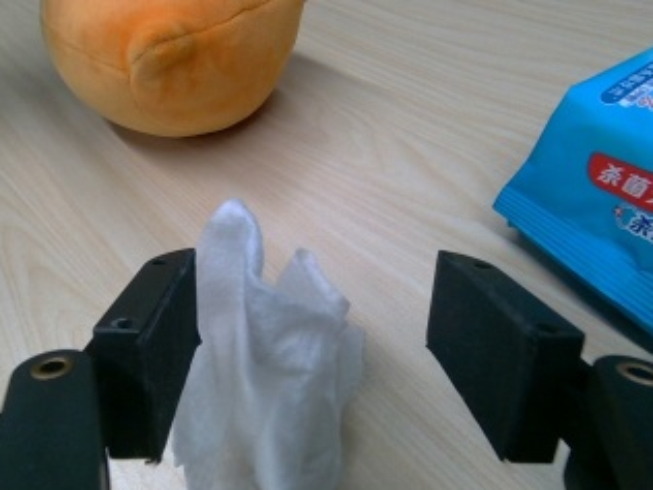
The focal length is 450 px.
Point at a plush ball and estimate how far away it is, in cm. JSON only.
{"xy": [172, 65], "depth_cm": 20.4}
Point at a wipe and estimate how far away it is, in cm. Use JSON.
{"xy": [275, 373], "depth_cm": 11.1}
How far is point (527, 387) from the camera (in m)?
0.070
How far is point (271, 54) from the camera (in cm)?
22.5
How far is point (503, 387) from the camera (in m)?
0.075
